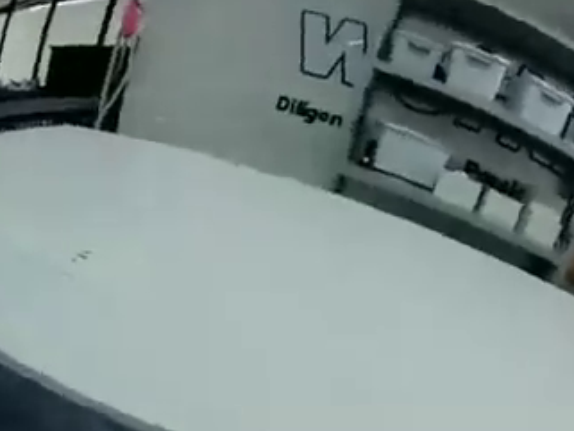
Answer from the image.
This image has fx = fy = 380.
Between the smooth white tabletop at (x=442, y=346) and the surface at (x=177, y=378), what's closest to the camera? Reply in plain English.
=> Of the smooth white tabletop at (x=442, y=346) and the surface at (x=177, y=378), the camera is closer to the surface at (x=177, y=378).
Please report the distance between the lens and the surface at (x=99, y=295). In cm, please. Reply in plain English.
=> The surface at (x=99, y=295) is at a depth of 17.1 cm.
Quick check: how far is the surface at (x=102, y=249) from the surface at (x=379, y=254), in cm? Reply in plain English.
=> The estimated distance from the surface at (x=379, y=254) to the surface at (x=102, y=249) is 26.2 cm.
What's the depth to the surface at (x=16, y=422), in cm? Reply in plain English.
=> The range from the camera to the surface at (x=16, y=422) is 9.4 cm.
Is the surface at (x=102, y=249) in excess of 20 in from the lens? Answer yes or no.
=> no
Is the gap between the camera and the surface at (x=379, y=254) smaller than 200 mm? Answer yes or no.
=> no
